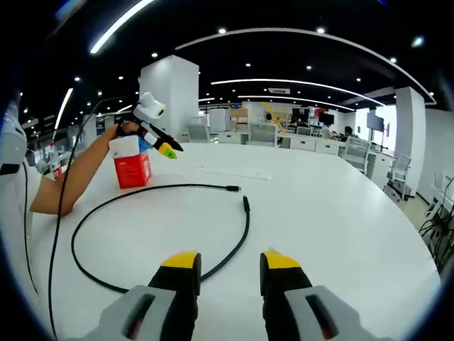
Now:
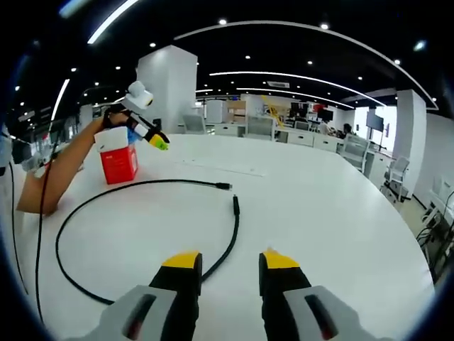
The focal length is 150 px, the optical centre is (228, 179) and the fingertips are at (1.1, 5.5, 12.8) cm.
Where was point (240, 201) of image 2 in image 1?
[249, 200]
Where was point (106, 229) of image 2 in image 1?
[120, 231]
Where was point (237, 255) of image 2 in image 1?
[242, 255]
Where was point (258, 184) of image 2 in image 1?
[264, 186]
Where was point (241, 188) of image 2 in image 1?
[249, 190]
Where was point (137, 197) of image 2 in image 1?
[150, 201]
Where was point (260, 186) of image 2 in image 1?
[266, 188]
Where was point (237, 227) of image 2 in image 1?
[249, 225]
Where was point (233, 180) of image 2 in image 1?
[241, 183]
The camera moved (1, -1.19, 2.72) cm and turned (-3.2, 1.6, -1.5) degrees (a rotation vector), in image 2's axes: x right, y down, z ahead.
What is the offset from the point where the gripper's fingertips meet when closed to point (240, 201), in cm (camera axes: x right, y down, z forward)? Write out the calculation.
In image 1: (249, 200)
Lens distortion: small
Corrected for the turn = (249, 200) rotated by (3.2, -1.6, 1.5) degrees = (244, 192)
Shift in y = 192 - 201 = -9 px, too small to triangulate
Estimated depth ≈ 28.0 cm
Right of the camera ≈ 2.1 cm
Down from the camera ≈ 4.2 cm
Offset = (right, down, depth) - fingertips = (2.1, 4.2, 28.0) - (1.1, 5.5, 12.8) = (1.0, -1.3, 15.2) cm
Between the fingers? no
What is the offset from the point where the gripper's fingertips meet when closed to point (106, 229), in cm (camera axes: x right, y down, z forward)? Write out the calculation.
In image 1: (120, 231)
Lens distortion: too large to triangulate
Estimated depth ≈ 17.5 cm
Right of the camera ≈ -20.0 cm
Down from the camera ≈ 8.2 cm
Offset = (right, down, depth) - fingertips = (-20.0, 8.2, 17.5) - (1.1, 5.5, 12.8) = (-21.1, 2.7, 4.7) cm
Between the fingers? no
